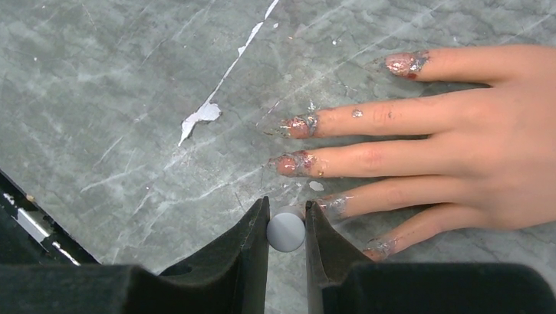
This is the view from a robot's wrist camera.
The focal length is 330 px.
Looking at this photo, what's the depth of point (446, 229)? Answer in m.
As far as I can tell, point (446, 229) is 0.161 m from the camera.

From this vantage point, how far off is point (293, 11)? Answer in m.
Measured from the camera, point (293, 11) is 0.194 m away.

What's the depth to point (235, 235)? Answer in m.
Along the camera's viewing axis, point (235, 235) is 0.100 m out.

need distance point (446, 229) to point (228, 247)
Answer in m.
Going straight from point (446, 229) to point (228, 247) covers 0.121 m.

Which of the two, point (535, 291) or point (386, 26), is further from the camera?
Of point (535, 291) and point (386, 26), the more distant from the viewpoint is point (386, 26).

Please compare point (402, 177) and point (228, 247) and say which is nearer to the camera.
Looking at point (402, 177) and point (228, 247), what sits nearer the lens is point (228, 247).

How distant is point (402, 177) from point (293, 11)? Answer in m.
distance from point (293, 11) to point (402, 177) is roughly 0.113 m

